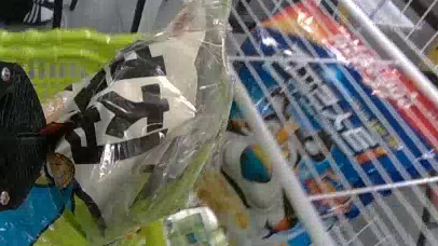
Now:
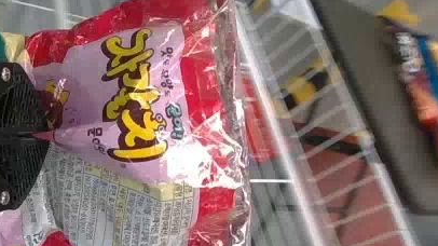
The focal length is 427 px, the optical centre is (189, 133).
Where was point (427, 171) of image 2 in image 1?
out of view
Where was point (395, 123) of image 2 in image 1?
out of view
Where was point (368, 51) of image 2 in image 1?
out of view
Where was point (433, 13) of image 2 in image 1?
out of view
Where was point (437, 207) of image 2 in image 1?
out of view
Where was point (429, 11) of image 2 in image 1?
out of view
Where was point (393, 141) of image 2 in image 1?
out of view
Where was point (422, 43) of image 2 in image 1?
out of view
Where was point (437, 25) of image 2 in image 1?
out of view
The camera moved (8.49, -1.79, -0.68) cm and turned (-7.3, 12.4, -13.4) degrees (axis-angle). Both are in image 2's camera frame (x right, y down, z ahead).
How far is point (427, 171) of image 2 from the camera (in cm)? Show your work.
Match in image 1: out of view, so can't triangulate
Depth by eye ≈ 113.3 cm
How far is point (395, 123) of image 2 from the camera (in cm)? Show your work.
Match in image 1: out of view, so can't triangulate
Depth by eye ≈ 117.2 cm
